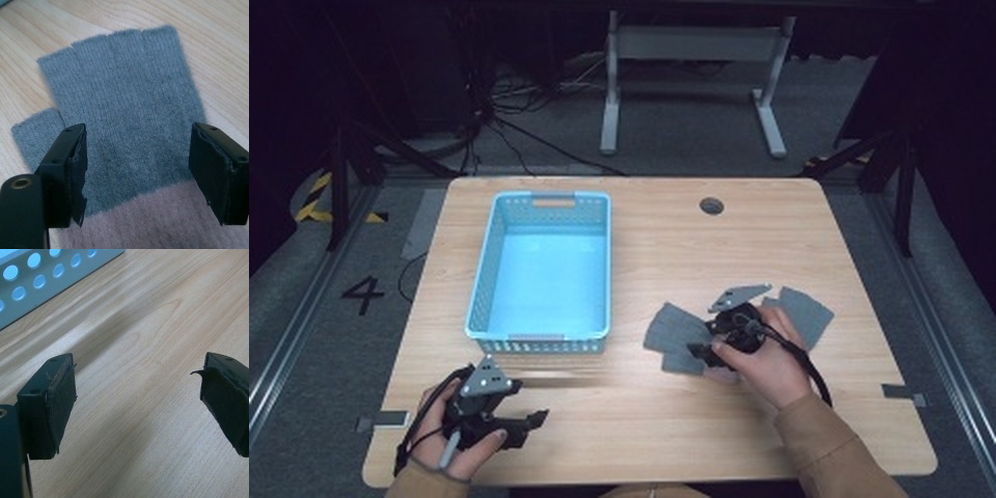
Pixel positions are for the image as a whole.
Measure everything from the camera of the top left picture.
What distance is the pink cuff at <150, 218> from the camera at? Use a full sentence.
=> The pink cuff at <150, 218> sits 11.6 centimetres from the camera.
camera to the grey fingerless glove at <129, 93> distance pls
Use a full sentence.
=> Relative to the camera, the grey fingerless glove at <129, 93> sits at a depth of 14.1 centimetres.
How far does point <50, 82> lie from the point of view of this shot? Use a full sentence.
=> Point <50, 82> appears at a camera distance of 14.4 centimetres.
